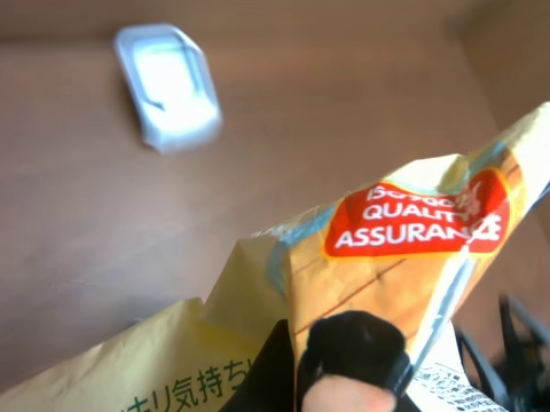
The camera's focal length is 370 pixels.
**how about the spot at (130,74), is it farther than 1000 millimeters from the camera**
No.

**what is distance of the spot at (345,54) to the camera
Answer in millimetres. Tell me briefly.**
That's 719 millimeters.

**Please report the distance between the lens and the spot at (368,41). Answer in millimetres. Tell me briefly.**
Looks like 759 millimeters.

**How do the spot at (204,18) and the spot at (410,37) compare, which is closer to the camera? Tell me briefly.**
The spot at (204,18).

**Find how much deeper the spot at (317,182) is than the spot at (508,190) in this image. Answer in millimetres. Tell me briefly.**
My estimate is 523 millimeters.

**What distance separates the spot at (410,37) from the spot at (204,18) in millimetres? Tell me briefly.**
Around 505 millimeters, point to point.

**Can you estimate how far the spot at (317,182) is from the spot at (345,54) in millimetres? Tell me briefly.**
About 287 millimeters, straight-line.

